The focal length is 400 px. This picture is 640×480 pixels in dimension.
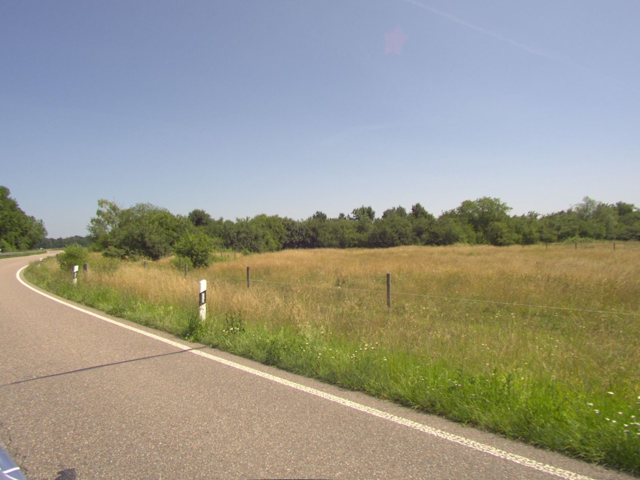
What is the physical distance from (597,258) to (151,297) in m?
42.5

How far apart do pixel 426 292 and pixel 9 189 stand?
6689 centimetres

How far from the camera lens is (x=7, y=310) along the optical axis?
8.75 m

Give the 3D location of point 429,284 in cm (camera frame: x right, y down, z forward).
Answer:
(511, 204, 1924)

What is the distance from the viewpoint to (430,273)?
74.2 ft

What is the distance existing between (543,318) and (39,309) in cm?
1424

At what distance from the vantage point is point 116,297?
10535 mm

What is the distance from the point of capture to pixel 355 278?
24.4m

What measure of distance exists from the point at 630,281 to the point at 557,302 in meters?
5.46

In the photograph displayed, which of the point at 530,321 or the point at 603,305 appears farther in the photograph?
the point at 603,305

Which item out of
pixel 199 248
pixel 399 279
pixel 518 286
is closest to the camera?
pixel 518 286

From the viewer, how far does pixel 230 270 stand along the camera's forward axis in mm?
29548

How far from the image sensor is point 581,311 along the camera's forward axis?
13.2 metres

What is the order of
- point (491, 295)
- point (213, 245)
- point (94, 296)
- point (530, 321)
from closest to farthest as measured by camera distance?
point (94, 296) < point (530, 321) < point (491, 295) < point (213, 245)

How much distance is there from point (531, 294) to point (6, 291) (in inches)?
721

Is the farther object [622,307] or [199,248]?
[199,248]

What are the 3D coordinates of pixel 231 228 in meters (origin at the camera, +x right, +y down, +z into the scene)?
(-15.23, -1.94, 67.27)

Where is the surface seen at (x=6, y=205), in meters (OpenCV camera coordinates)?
(-48.76, -5.28, 58.95)

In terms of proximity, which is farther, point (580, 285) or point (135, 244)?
point (135, 244)

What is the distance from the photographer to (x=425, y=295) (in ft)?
53.5

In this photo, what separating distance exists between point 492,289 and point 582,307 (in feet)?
11.9

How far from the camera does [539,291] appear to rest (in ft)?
50.8

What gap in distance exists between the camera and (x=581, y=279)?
17.2 m
